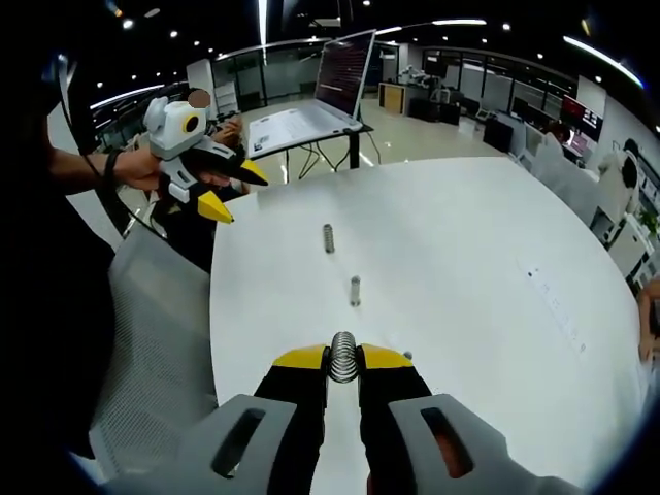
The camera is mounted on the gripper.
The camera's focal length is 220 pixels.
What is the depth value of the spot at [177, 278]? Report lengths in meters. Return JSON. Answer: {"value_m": 0.284}
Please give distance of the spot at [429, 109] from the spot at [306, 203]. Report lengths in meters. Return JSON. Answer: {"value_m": 4.828}
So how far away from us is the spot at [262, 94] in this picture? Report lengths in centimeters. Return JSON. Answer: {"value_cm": 441.4}
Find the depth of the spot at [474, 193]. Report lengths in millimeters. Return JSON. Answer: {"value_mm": 508}
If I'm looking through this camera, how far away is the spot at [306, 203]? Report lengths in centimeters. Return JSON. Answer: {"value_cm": 48.5}
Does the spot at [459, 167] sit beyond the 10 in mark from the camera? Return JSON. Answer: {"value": true}
